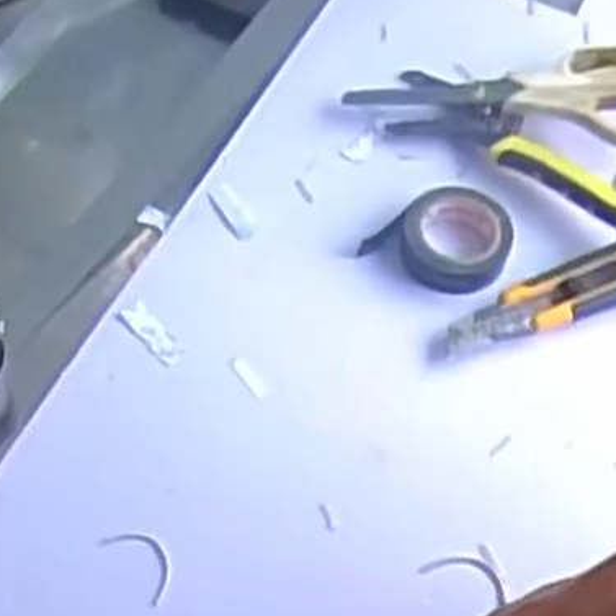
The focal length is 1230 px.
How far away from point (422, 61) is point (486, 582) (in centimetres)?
32.3

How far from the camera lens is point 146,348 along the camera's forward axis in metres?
0.611

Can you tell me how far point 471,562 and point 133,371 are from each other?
183 millimetres

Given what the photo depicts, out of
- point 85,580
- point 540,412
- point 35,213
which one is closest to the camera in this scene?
point 85,580

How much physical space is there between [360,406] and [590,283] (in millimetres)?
133

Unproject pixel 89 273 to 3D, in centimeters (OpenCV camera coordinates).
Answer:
(-11.7, -1.8, 65.2)

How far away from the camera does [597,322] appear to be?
0.630 meters

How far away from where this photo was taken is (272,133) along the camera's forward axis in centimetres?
69.5

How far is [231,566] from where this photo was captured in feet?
1.820

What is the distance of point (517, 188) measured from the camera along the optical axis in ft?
2.177

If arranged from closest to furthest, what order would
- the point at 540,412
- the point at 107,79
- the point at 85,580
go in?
the point at 85,580 < the point at 540,412 < the point at 107,79

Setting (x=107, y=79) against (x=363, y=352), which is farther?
(x=107, y=79)

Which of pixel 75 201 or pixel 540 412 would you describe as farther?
pixel 75 201

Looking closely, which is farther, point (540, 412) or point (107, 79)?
point (107, 79)

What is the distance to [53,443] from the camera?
575 millimetres

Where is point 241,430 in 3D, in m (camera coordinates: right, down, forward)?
(-0.032, 0.059, 0.592)

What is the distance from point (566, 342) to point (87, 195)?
269mm

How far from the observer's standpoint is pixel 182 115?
71.9 cm

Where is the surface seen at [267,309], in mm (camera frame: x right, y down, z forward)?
(-21, 1, 630)

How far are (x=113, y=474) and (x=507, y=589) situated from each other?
18.5 cm

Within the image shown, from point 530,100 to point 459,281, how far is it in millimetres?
121

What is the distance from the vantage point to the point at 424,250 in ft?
2.134

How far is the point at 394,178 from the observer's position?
687 mm
